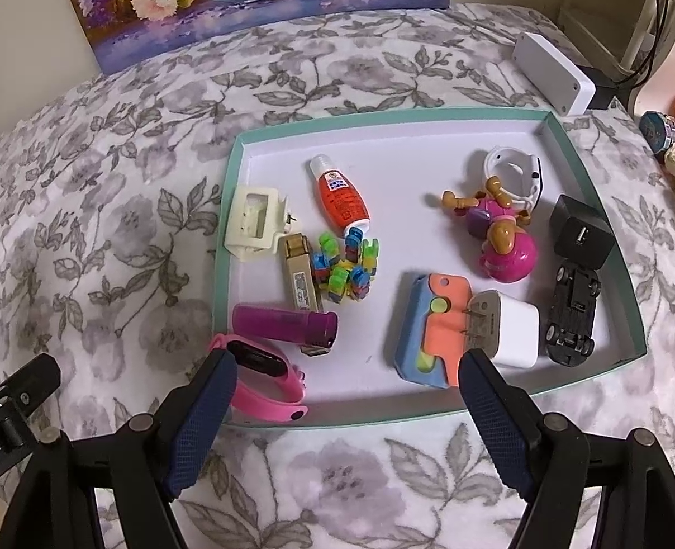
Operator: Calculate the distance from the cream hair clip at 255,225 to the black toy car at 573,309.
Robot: My estimate is 225 millimeters.
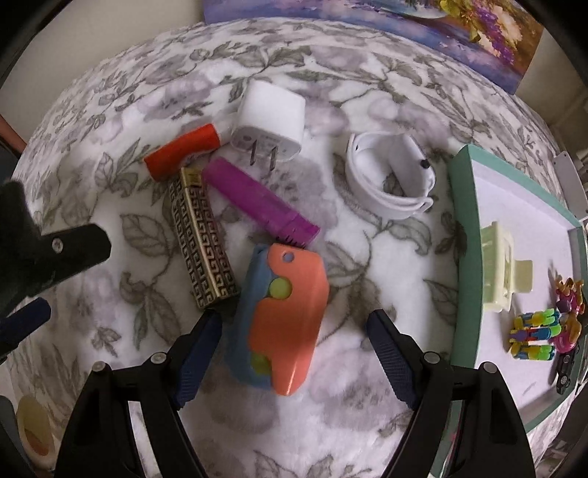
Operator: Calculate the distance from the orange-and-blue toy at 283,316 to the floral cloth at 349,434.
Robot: My estimate is 88 millimeters.
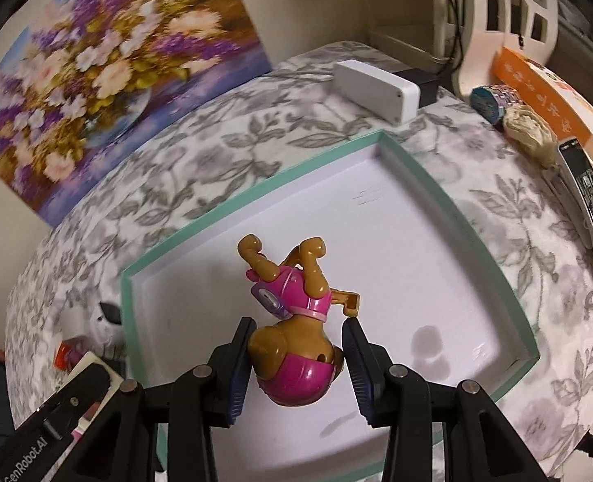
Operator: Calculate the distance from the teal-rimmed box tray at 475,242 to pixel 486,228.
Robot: My estimate is 45 millimeters.
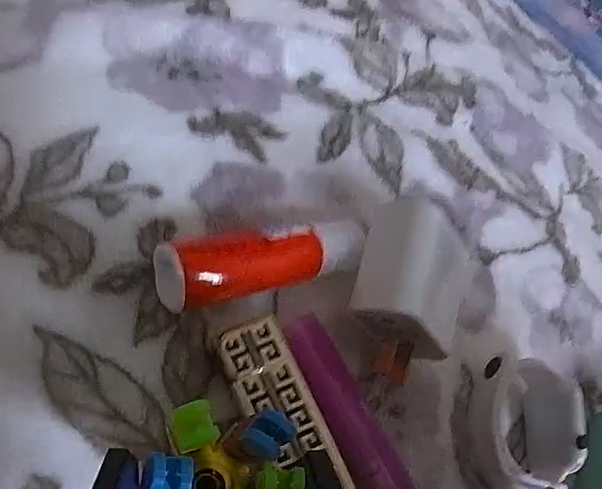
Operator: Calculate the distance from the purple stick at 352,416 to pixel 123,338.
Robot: My estimate is 77 millimeters.
